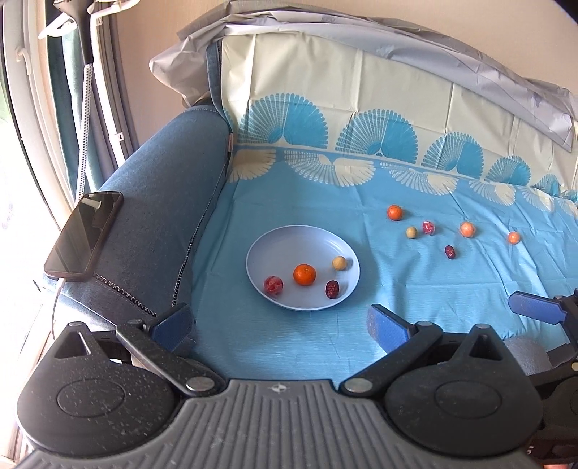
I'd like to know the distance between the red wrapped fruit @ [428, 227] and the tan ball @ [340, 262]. Straight line: 26.3 cm.
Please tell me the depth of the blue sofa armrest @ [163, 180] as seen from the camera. About 42.6 cm.
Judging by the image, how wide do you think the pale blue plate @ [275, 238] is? Somewhere near 19.9 cm.
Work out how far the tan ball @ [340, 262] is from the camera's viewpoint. The camera is 47.0 cm from the tan ball @ [340, 262].
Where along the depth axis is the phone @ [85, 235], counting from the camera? Maybe 28.7 cm.
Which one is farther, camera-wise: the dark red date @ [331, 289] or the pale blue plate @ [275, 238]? The pale blue plate, I'd say.
